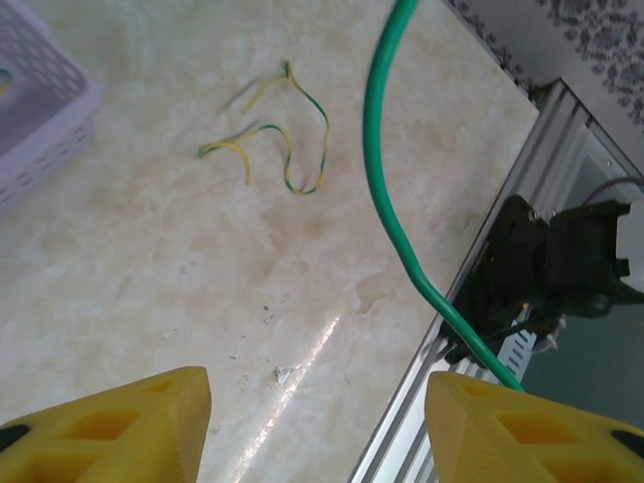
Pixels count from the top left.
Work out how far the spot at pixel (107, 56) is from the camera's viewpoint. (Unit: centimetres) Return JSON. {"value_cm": 31.1}
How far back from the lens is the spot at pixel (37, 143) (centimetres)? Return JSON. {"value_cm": 20.9}
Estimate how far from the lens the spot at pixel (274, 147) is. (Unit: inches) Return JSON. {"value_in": 14.0}
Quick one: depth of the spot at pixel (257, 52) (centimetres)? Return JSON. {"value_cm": 36.5}
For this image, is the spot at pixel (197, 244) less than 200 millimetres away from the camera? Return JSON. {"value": false}
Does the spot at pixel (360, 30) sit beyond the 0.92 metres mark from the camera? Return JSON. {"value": false}
